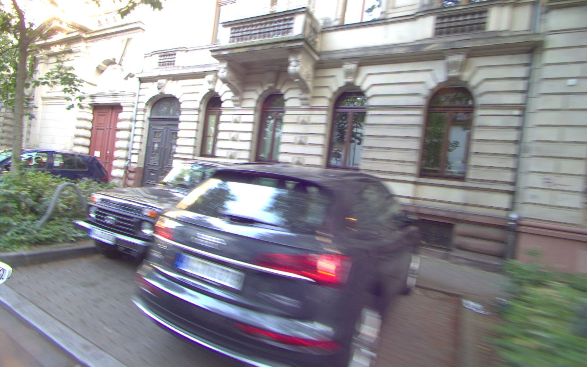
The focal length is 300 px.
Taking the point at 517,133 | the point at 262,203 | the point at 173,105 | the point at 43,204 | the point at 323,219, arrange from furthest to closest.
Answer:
1. the point at 173,105
2. the point at 517,133
3. the point at 43,204
4. the point at 262,203
5. the point at 323,219

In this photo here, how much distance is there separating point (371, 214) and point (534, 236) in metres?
5.36

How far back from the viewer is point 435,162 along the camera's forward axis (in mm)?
12636

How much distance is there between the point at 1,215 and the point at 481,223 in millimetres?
8938

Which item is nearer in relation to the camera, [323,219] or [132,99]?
[323,219]

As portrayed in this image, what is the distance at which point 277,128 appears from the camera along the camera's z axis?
1018cm

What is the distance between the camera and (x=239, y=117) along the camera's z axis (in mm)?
10018

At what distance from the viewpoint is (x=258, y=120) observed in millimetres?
9918

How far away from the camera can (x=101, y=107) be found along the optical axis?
1444cm

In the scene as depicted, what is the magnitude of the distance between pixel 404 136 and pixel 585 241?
398 cm

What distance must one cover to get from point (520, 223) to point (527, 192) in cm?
64

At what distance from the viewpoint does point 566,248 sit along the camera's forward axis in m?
5.83

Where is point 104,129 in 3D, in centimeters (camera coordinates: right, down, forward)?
(-901, -284, 1428)

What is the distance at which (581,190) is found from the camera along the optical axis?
19.0ft

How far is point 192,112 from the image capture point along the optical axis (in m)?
11.1

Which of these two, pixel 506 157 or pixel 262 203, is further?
pixel 506 157

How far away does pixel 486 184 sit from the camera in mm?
6635

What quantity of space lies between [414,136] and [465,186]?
5.28 feet

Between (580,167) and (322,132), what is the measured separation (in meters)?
5.58

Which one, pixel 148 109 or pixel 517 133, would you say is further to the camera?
pixel 148 109

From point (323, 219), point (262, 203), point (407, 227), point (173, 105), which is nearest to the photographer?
point (323, 219)

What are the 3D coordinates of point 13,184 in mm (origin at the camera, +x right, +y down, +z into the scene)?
(-4760, -112, 5106)

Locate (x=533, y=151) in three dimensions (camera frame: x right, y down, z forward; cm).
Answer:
(489, -79, 619)
